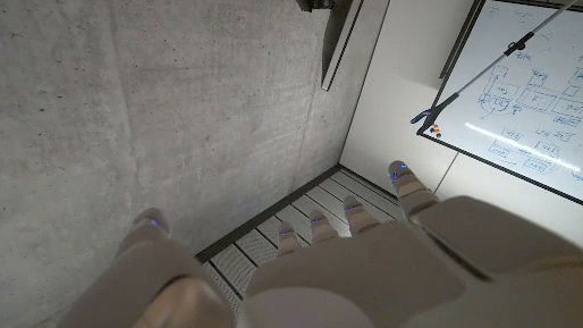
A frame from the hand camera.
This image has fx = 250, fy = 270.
The distance between the camera and point (431, 179) comes out to 2.12 m.
Looking through the camera, point (25, 213) is about 0.73 m away.
Comparing point (245, 159) with point (338, 119), the object at greater depth is point (338, 119).
Judging by eye, point (93, 254) is 0.97 m from the camera.
Of point (545, 196) and point (572, 77), the more distant from the viewpoint is point (545, 196).
